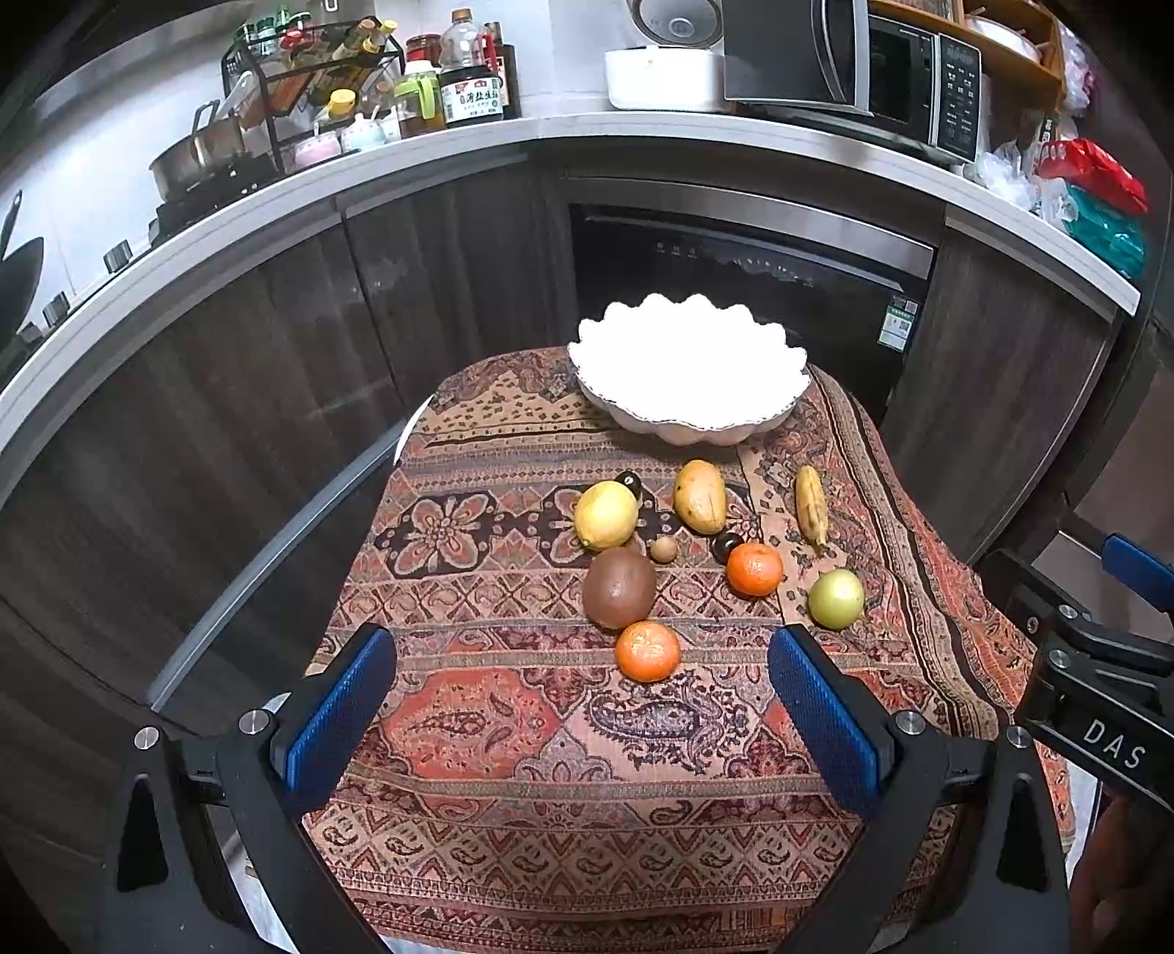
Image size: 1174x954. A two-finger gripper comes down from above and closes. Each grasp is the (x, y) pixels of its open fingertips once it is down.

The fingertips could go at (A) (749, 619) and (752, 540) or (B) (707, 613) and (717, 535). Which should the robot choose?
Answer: A

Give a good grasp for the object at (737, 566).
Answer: [[715, 561], [787, 593]]

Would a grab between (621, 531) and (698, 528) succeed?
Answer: No

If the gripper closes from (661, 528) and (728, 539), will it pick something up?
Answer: No

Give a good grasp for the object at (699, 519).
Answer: [[661, 502], [733, 502]]

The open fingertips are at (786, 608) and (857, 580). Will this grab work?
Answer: Yes

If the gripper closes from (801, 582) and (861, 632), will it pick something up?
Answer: Yes

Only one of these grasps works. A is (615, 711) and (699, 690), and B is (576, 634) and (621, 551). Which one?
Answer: B

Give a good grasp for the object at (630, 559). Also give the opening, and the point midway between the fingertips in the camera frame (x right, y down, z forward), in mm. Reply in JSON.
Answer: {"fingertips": [[569, 619], [671, 597]], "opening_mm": 81, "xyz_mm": [31, 85, 344]}

